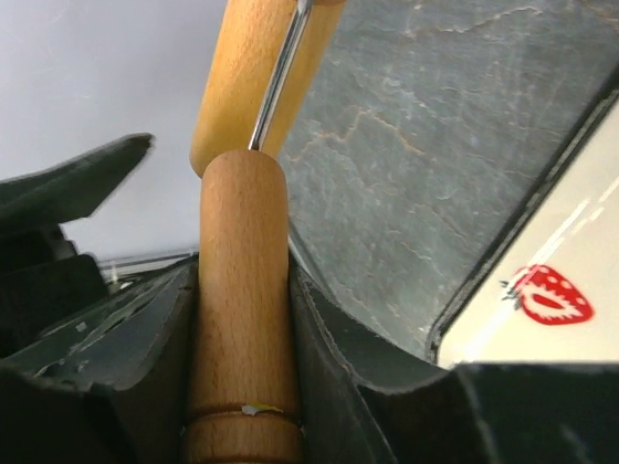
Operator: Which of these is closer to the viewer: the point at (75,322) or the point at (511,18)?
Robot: The point at (75,322) is closer.
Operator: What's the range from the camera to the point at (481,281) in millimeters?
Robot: About 269mm.
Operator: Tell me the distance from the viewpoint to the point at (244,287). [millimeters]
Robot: Somewhere near 120mm.
